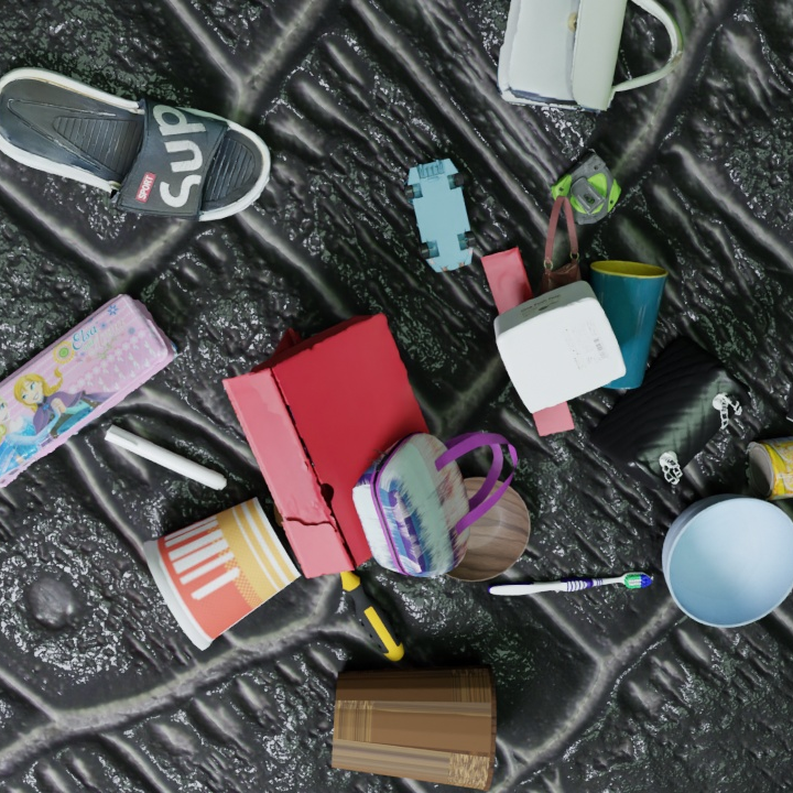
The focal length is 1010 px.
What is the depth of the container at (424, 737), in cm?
110.0
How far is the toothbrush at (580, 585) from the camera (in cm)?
113.7
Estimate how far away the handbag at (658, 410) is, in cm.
104.7
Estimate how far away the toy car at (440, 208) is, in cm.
101.3
